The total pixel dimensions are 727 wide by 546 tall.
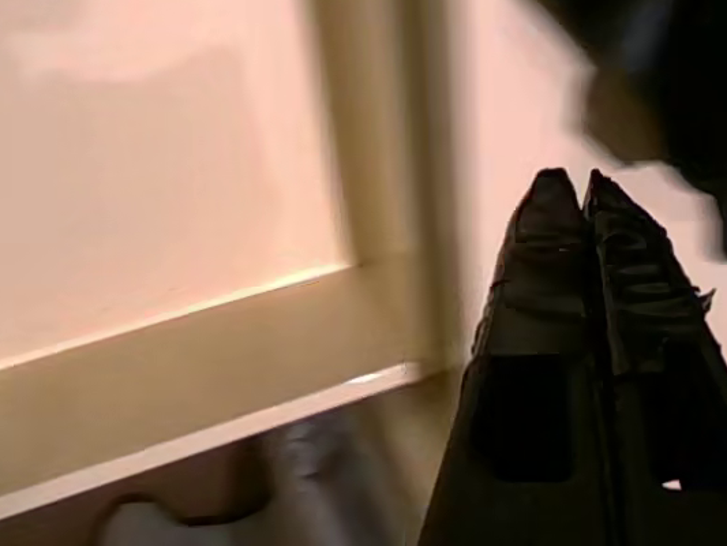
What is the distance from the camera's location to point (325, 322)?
1.253 ft

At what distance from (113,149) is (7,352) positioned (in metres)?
0.103

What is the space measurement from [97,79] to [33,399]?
0.134m

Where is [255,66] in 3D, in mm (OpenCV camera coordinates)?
(-38, -75, 327)

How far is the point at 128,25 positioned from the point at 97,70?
0.020 metres

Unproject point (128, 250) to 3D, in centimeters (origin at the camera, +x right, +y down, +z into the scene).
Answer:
(-9.0, -0.9, 36.5)

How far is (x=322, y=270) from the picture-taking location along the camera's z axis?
398 mm

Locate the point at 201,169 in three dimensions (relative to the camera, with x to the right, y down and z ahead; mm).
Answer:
(-60, -39, 350)

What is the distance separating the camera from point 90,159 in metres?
0.334

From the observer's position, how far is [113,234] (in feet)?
1.176

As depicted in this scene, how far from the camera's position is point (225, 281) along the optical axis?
1.275 feet

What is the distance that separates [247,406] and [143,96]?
0.125 meters

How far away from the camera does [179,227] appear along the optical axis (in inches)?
14.38

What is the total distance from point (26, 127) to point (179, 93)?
2.02 inches

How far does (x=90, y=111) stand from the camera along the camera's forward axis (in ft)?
1.057

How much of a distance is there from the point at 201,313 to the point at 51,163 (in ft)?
0.306

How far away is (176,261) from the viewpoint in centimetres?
37.6

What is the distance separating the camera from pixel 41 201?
341 mm
